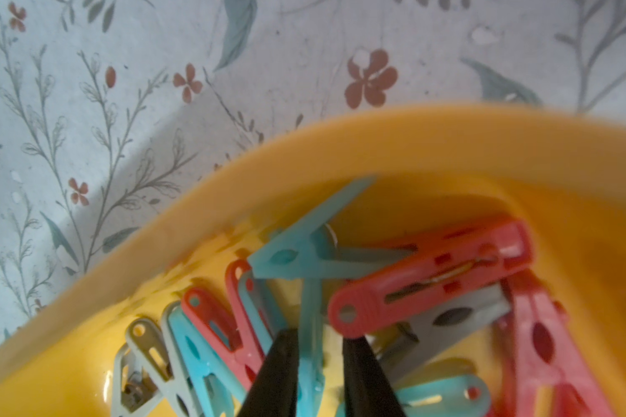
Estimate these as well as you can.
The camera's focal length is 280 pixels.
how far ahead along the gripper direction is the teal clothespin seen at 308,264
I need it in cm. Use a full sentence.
To be level with the teal clothespin seen at 308,264, the gripper must still advance 0.9 centimetres.

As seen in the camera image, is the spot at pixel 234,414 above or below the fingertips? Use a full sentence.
In the camera image, the spot at pixel 234,414 is below the fingertips.

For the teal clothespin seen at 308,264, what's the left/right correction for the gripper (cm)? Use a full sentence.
The left/right displacement of the teal clothespin seen at 308,264 relative to the tool tip is 0.4 centimetres left.

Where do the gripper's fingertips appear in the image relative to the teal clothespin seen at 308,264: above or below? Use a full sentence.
The gripper's fingertips appear below the teal clothespin seen at 308,264 in the image.

